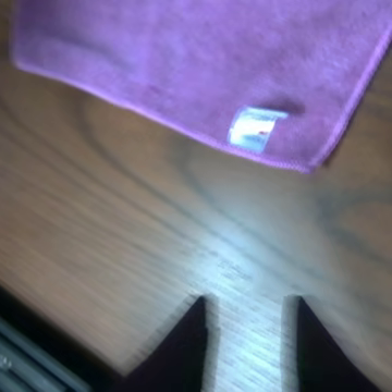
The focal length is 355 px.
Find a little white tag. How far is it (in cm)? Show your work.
Location: (255, 127)
Opposite edges: (244, 148), (265, 108)
Size in the image = sqrt((265 - 244)^2 + (148 - 108)^2) = 45 px
Physical size ≈ 2.4 cm
Distance from the camera = focal length * physical size / size in the image = 355 * 2.4 / 45 = 18.9 cm
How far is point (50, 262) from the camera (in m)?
0.27
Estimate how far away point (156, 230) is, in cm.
22.9
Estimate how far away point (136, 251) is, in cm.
23.5
